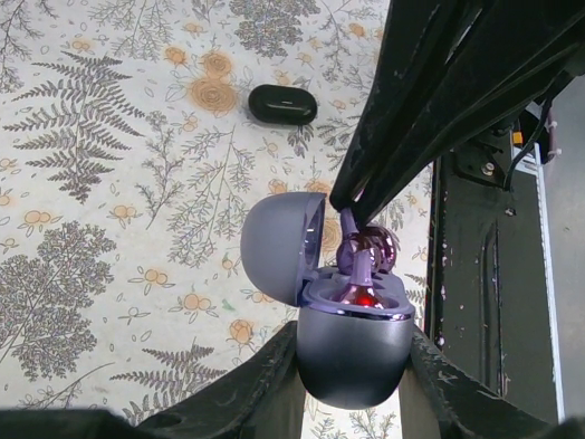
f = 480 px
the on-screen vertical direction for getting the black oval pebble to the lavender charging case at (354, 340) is down
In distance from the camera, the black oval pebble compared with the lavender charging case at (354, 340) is farther.
